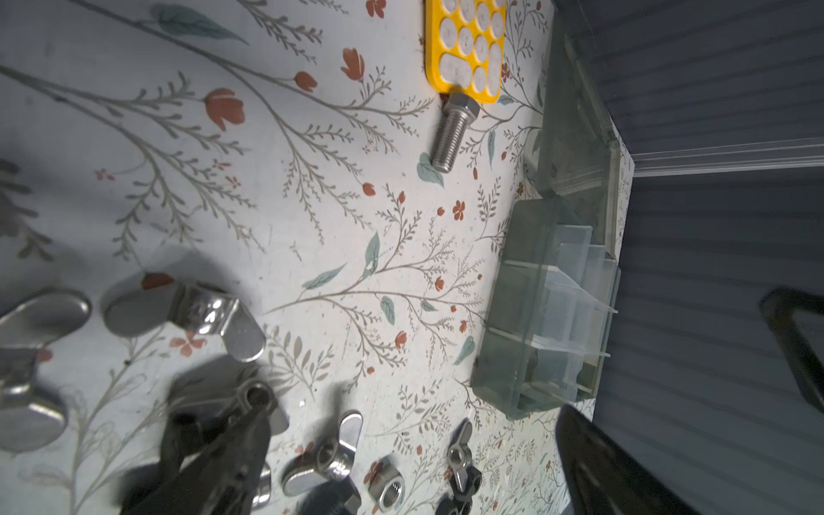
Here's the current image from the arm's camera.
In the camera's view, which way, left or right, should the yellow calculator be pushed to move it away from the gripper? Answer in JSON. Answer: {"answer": "right"}
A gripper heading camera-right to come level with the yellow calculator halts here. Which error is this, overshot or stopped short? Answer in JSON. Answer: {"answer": "stopped short"}
